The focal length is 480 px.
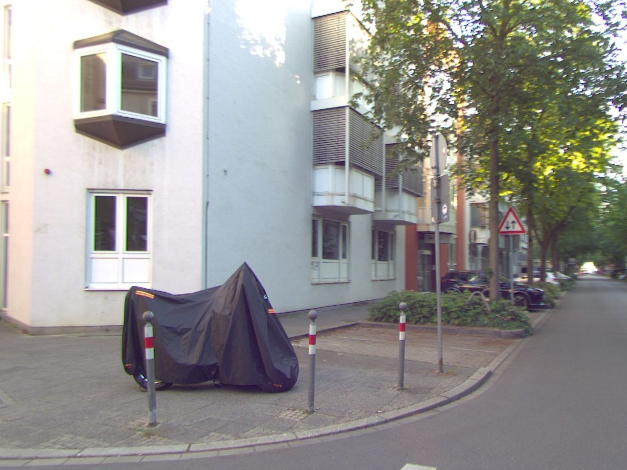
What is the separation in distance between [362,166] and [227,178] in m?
5.54

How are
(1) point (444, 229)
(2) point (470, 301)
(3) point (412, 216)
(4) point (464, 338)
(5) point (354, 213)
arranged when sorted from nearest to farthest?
(4) point (464, 338)
(2) point (470, 301)
(5) point (354, 213)
(3) point (412, 216)
(1) point (444, 229)

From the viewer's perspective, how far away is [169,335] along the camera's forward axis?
602cm

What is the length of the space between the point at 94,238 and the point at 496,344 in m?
10.0

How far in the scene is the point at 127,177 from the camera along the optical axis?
1116 cm

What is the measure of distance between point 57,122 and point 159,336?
709 centimetres

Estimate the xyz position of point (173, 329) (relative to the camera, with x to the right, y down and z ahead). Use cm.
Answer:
(-167, 111, 604)

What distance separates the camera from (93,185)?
1113 cm

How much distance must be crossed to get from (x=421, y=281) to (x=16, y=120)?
2229 cm

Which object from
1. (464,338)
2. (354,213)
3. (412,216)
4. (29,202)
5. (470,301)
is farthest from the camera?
(412,216)

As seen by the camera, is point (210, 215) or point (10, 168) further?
point (10, 168)

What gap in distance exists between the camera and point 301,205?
1502 centimetres

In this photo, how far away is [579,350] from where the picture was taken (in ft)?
28.0

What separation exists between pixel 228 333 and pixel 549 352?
19.4ft

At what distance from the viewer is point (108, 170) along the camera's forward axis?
439 inches

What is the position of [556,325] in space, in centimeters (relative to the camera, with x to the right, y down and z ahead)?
(648, 230, 1208)

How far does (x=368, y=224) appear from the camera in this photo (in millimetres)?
19354

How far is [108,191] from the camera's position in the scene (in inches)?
441

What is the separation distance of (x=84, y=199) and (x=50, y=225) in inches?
34.3

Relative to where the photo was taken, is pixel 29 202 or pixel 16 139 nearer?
pixel 29 202

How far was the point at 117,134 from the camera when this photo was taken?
11037 millimetres

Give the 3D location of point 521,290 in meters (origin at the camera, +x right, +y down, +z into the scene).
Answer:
(8.24, 2.10, 18.15)

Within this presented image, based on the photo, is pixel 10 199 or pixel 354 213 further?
pixel 354 213
